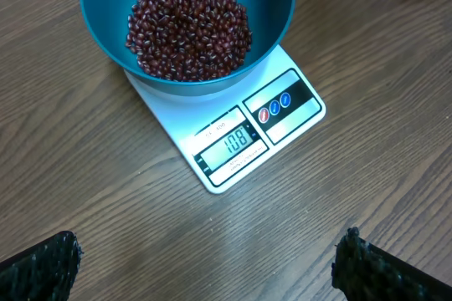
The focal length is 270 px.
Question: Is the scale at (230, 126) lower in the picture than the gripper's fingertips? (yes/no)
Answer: No.

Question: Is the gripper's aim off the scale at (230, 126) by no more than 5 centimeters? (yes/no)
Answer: Yes.

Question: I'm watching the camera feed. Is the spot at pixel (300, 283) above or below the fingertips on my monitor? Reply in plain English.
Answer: In the photo, the spot at pixel (300, 283) is below the fingertips.

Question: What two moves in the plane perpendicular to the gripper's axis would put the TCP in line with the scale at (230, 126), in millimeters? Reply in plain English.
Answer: The in-plane displacement from the gripper axis to the scale at (230, 126) amounts to 18 millimeters to the right and 25 millimeters down.

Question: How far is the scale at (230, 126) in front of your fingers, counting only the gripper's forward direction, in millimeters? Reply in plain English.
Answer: To be level with the scale at (230, 126), the gripper must still advance 186 millimeters.

